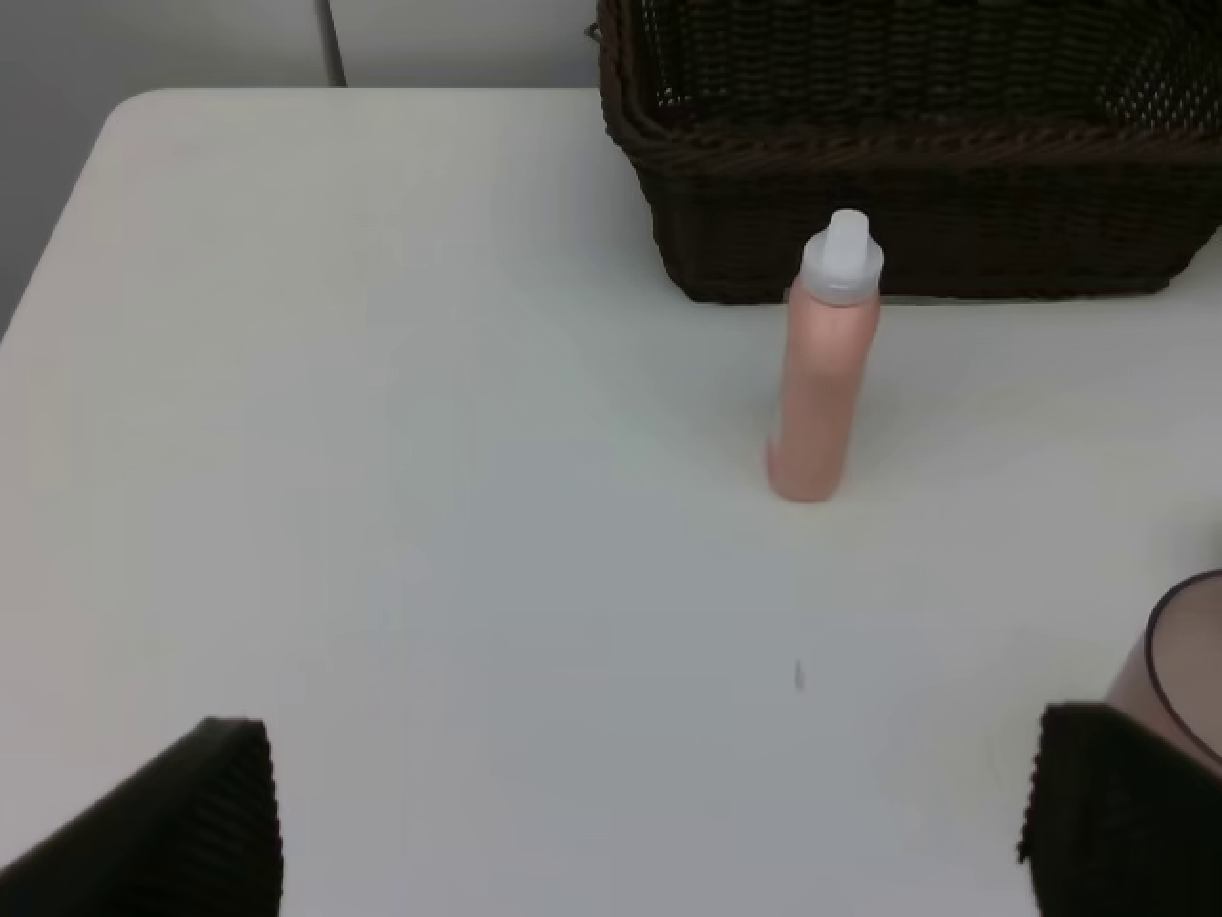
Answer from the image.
If sunlight bounced off a mirror at the pink bottle seen at [833, 297] and landed on the mauve cup, which way in the frame would the reflected light travel, left or right? -> Right.
If the frame were rotated by one half-turn, where would the mauve cup sit relative to the pink bottle seen at [833, 297], left or right? -> Left.
Reading the photo row by row from the bottom, which of the pink bottle seen at [833, 297] or the mauve cup would you reach first? -> The mauve cup.
Using the usual image convention with the origin at the top-left corner, which has a greater row index: the pink bottle seen at [833, 297] or the mauve cup? -> The mauve cup.
Stitching this image onto the right end of a panorama, would the dark brown basket seen at [1024, 144] sit nearer the stitch line than the far edge? -> No.
Suppose I mirror this picture across its horizontal axis. Would the dark brown basket seen at [1024, 144] then appear on the right or left? -> Right.
